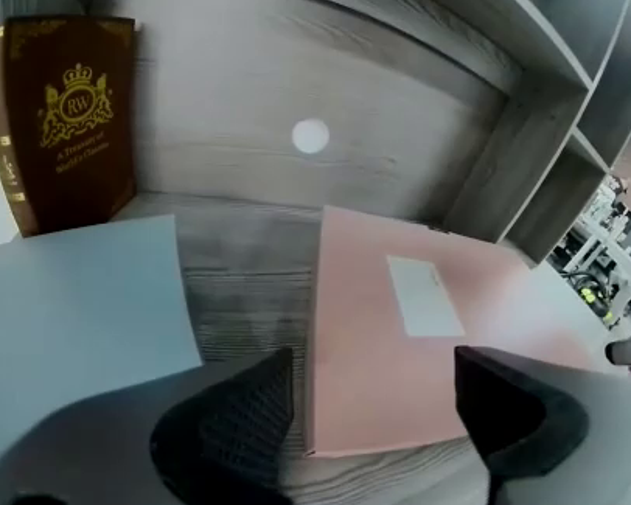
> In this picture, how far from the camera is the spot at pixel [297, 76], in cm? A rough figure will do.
24 centimetres
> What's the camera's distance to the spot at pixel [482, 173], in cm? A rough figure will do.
33 centimetres
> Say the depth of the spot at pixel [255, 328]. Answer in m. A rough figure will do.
0.21 metres
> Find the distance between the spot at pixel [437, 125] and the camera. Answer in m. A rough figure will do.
0.30 metres
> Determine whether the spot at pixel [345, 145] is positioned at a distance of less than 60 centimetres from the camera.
yes
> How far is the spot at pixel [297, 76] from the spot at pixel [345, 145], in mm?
113 millimetres
